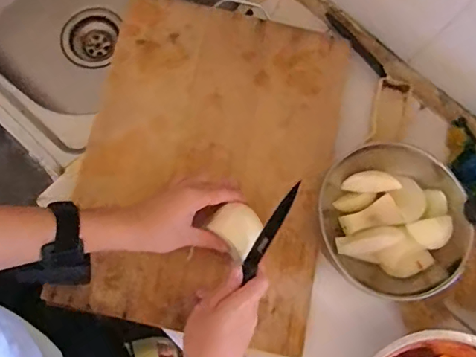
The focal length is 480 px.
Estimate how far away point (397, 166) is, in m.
0.473
